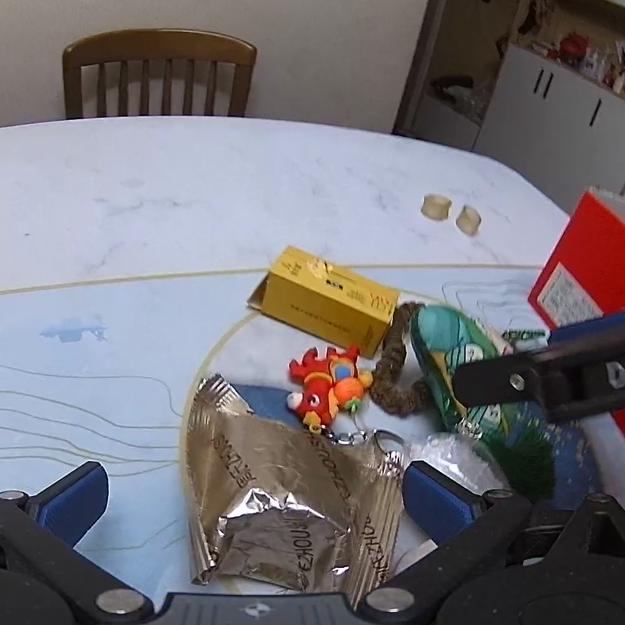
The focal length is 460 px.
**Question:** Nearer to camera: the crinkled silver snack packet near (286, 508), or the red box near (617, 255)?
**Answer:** crinkled silver snack packet

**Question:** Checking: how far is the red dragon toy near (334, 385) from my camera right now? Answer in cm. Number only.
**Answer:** 22.4

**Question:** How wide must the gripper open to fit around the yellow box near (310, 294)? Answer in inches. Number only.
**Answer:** 1.6

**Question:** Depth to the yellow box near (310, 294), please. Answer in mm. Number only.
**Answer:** 244

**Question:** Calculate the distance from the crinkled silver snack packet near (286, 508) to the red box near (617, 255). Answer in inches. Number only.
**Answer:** 11.2

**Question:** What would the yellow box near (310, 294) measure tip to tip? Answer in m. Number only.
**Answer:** 0.071

